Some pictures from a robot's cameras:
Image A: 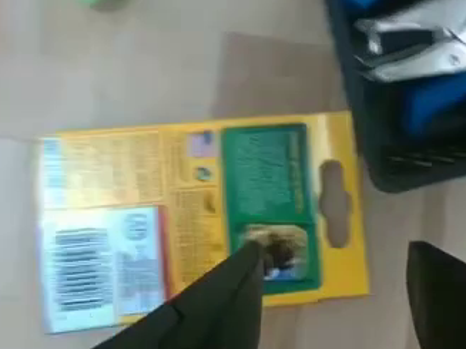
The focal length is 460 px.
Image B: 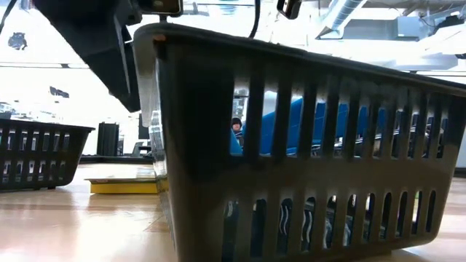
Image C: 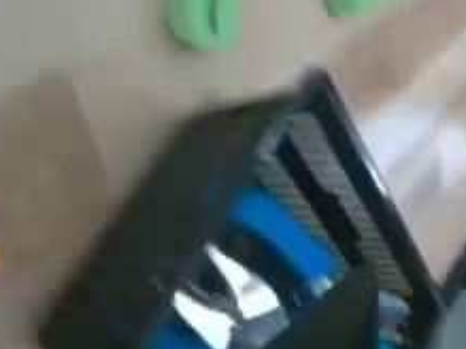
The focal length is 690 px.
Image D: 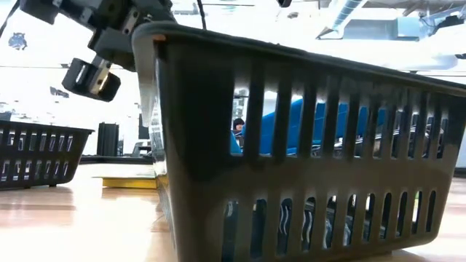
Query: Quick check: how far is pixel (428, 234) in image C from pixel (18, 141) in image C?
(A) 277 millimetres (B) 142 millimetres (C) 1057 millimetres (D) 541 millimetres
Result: (A)
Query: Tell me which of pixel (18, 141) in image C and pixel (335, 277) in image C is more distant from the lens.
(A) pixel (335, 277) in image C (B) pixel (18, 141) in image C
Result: (A)
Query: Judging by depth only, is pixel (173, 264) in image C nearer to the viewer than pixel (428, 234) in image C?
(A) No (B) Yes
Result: (B)
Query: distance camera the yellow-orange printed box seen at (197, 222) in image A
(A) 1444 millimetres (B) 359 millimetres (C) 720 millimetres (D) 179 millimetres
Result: (D)
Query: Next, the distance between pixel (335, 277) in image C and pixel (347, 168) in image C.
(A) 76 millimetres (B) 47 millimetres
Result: (B)
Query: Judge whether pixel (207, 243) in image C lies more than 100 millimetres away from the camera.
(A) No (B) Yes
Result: (B)
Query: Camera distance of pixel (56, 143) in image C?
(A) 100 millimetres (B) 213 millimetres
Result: (B)
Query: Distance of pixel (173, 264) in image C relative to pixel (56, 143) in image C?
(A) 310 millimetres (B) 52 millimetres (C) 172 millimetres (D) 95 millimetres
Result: (B)
